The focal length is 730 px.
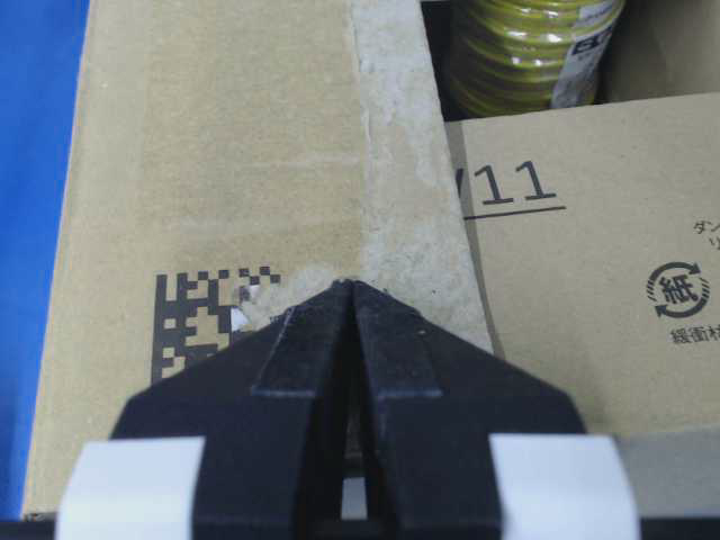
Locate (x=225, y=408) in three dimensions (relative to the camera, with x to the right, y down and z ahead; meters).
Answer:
(-0.017, 0.016, 0.094)

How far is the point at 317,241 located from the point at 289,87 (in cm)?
5.3

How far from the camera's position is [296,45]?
0.22 meters

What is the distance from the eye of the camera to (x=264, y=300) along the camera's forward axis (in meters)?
0.18

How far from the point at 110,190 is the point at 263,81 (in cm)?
5.5

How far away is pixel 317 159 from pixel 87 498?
137 mm

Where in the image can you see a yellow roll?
(529, 51)

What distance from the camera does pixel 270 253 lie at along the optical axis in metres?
0.19

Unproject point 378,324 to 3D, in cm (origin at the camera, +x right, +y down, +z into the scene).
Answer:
(0.4, 0.8, 12.8)

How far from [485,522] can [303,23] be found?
0.19 m

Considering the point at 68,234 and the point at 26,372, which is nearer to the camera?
the point at 68,234

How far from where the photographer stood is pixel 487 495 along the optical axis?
78 mm

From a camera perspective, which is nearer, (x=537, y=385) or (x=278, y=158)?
(x=537, y=385)

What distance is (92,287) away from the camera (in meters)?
0.18

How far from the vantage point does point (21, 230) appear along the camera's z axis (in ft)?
0.99

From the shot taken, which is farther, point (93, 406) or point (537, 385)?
point (93, 406)

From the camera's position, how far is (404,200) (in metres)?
0.20

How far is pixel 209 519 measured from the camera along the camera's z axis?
0.08 m
